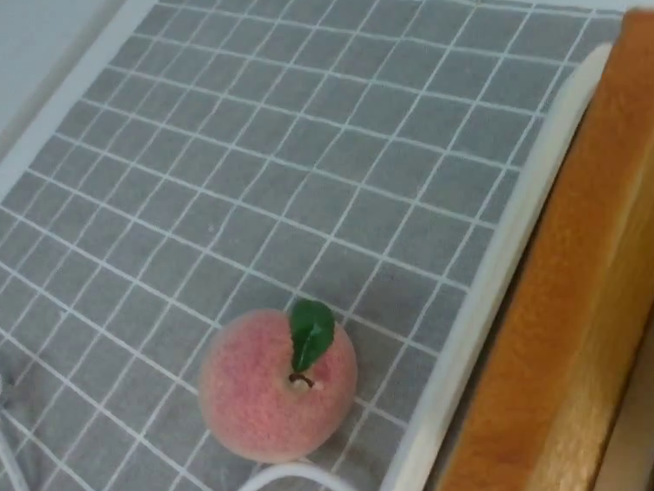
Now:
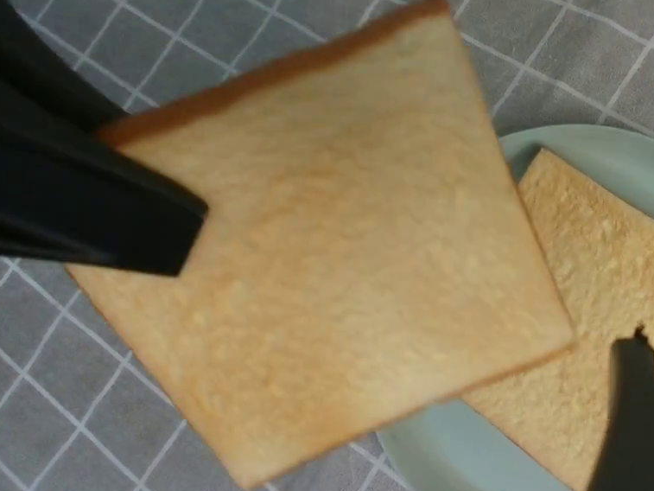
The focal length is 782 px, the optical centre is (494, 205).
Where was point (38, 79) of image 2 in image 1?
moved
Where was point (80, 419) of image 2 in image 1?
out of view
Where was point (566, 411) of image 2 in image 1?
out of view
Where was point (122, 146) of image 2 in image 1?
moved
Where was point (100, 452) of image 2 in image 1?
out of view
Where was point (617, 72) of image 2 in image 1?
out of view
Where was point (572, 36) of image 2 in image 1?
out of view
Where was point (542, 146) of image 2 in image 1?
out of view
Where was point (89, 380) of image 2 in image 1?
out of view
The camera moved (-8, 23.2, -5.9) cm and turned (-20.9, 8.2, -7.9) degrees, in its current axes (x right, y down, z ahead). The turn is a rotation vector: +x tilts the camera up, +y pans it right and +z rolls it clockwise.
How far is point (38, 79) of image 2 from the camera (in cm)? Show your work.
In image 1: it moved, so can't triangulate
Depth by eye ~ 19.0 cm
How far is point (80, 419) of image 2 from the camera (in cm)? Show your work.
In image 1: out of view, so can't triangulate
Depth by eye ~ 40.3 cm
